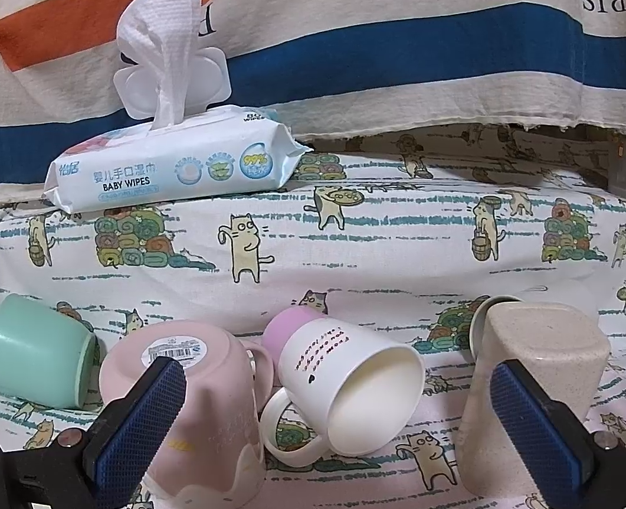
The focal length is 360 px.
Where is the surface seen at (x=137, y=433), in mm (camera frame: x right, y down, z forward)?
(-46, 46, 78)

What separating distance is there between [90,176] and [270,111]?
0.603ft

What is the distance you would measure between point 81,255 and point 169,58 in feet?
0.593

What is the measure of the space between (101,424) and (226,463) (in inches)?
4.19

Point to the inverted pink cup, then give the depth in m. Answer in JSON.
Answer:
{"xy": [196, 428], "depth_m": 0.144}

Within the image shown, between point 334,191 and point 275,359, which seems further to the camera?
point 334,191

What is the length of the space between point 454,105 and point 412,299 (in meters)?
0.183

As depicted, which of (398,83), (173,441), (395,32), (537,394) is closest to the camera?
(537,394)

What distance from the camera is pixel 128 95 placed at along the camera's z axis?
28.0cm

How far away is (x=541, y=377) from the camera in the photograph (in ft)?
0.444

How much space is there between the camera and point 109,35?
0.262m

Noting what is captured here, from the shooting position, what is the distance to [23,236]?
26.0cm

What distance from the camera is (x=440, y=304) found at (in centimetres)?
30.3

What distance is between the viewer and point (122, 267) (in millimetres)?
278

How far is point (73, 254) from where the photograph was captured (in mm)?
271

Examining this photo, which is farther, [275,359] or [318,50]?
[318,50]

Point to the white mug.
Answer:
(349,392)

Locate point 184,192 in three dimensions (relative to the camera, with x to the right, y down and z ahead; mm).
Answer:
(-97, -46, 261)

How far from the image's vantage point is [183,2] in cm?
22.0
